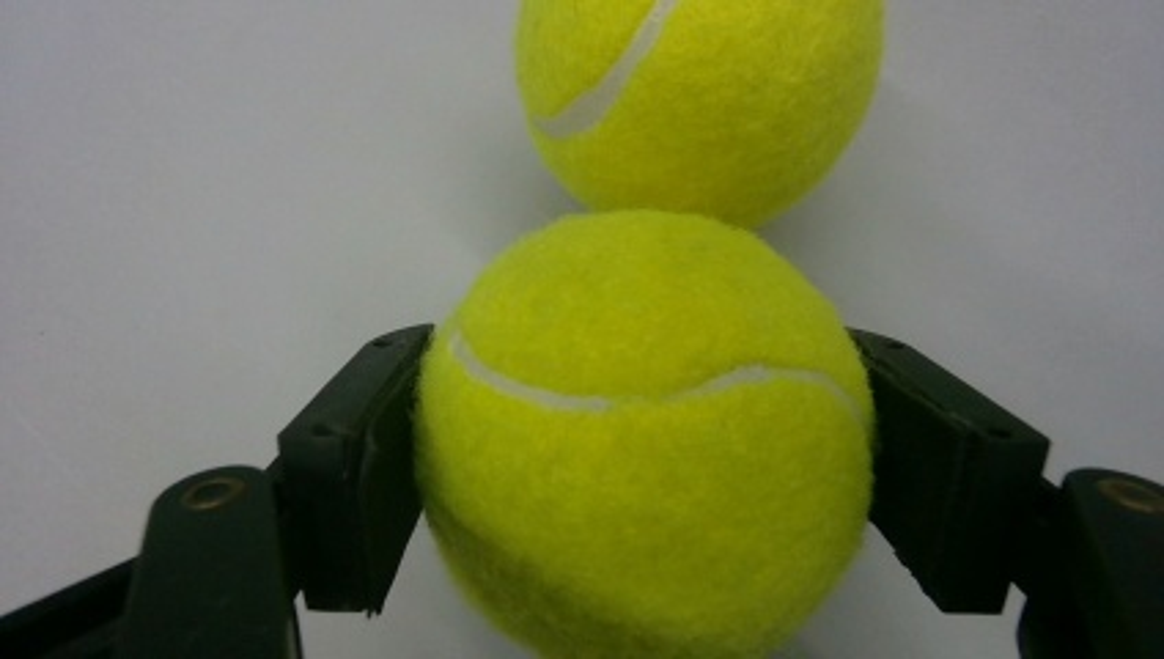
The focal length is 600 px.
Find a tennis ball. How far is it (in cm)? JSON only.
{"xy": [643, 410], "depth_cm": 6.3}
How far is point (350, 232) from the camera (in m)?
0.15
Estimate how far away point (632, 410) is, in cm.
6.3
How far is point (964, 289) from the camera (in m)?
0.13
